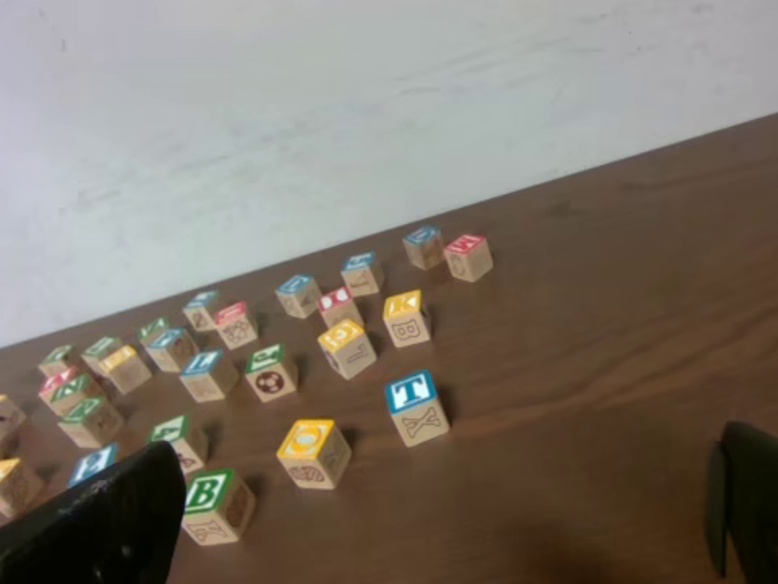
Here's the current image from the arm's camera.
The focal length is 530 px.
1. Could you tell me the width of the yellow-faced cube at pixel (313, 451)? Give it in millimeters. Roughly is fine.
I'd say 45 millimetres.
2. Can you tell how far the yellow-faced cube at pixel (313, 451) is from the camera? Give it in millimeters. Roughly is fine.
About 310 millimetres.
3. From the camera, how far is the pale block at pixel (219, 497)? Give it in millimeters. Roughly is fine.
I'd say 302 millimetres.
